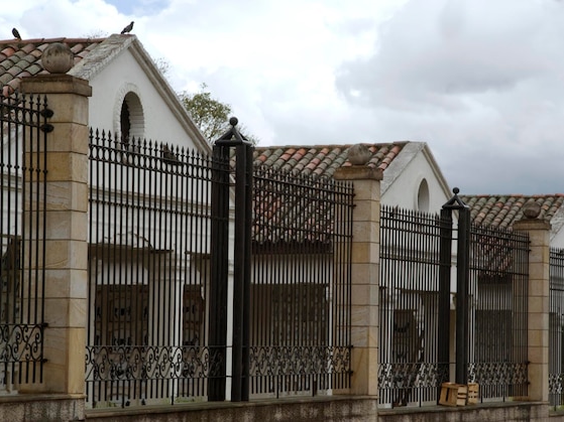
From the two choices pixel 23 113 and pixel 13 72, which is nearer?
pixel 23 113

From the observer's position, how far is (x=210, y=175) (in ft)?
42.9

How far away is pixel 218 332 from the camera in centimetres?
1307

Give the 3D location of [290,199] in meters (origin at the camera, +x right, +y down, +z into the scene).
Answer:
(0.09, -0.12, 14.41)

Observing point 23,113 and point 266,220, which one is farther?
point 266,220

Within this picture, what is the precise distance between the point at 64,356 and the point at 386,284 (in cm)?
660

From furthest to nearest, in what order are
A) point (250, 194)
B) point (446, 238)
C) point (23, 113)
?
point (446, 238) > point (250, 194) > point (23, 113)

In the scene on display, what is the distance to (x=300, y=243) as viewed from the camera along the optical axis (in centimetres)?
1426

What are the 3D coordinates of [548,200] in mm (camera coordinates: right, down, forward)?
(6871, -260, 34128)

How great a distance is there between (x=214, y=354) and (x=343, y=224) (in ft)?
9.82

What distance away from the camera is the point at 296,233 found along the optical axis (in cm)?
1422

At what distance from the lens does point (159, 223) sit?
39.0 feet

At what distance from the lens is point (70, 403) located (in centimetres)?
1041

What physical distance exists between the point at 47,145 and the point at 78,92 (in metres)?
0.49

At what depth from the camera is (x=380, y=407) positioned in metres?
17.4

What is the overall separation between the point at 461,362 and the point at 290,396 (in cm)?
450

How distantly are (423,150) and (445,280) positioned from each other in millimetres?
8985

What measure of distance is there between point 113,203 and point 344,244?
4.50 metres

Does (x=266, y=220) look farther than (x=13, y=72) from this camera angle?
No

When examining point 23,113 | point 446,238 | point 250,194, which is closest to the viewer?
point 23,113

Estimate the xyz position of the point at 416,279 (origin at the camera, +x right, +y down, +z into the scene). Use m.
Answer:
(1.74, 0.89, 17.11)

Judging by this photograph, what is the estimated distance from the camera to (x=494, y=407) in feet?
61.9

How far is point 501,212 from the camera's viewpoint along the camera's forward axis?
1304 inches
